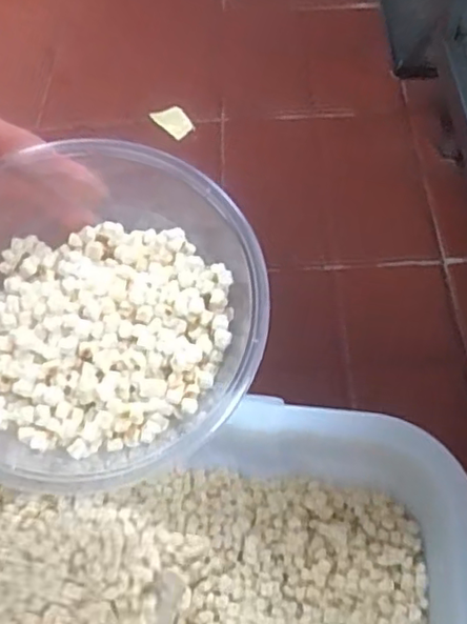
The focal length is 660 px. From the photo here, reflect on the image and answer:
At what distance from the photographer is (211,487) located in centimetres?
49.2

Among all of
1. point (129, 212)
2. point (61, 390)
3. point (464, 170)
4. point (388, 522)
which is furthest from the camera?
point (464, 170)

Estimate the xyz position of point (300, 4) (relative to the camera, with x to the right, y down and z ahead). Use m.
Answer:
(0.123, -0.569, 1.163)

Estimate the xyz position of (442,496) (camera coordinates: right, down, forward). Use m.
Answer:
(0.131, 0.114, 0.414)

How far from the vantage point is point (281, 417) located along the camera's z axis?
43.4 cm

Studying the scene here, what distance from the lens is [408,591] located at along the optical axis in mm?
447

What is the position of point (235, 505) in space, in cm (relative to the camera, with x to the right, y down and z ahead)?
(0.2, 13.8, 48.8)

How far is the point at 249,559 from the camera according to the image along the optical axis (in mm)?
467

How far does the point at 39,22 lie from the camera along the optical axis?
1.335 metres

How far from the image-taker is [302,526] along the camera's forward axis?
48.1 centimetres

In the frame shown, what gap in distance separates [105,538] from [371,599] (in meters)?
0.181

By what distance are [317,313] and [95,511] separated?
48.9cm

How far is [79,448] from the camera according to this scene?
0.319 meters

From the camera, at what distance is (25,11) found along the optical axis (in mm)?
1343

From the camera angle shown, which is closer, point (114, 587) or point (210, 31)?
point (114, 587)

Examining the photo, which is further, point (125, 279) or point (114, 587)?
point (114, 587)

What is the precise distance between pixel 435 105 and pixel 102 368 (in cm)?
85.4

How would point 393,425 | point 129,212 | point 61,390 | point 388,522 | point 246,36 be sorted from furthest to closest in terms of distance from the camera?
point 246,36, point 388,522, point 393,425, point 129,212, point 61,390

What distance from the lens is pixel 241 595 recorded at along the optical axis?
0.455 meters

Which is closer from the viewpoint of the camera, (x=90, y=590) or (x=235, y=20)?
(x=90, y=590)

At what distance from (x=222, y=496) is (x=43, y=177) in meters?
0.264

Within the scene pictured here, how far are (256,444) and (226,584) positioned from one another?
9.1cm

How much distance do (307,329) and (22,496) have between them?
1.629 feet
